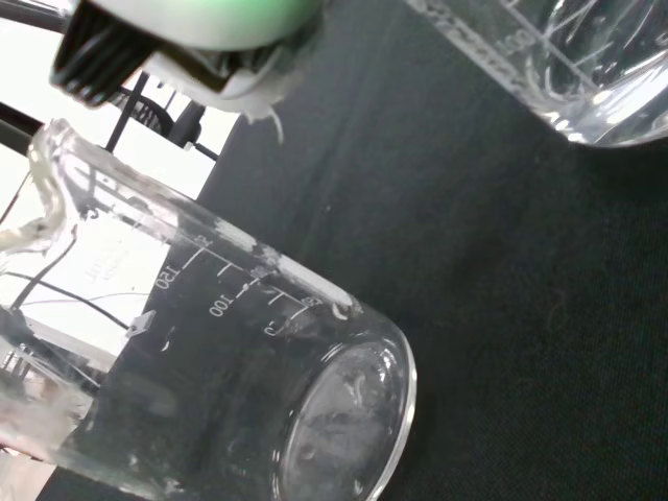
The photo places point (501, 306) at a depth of six inches.
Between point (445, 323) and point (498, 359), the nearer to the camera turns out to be point (498, 359).
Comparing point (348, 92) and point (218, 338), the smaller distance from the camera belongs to point (218, 338).
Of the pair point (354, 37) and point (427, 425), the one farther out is point (354, 37).
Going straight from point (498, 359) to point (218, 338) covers two inches.
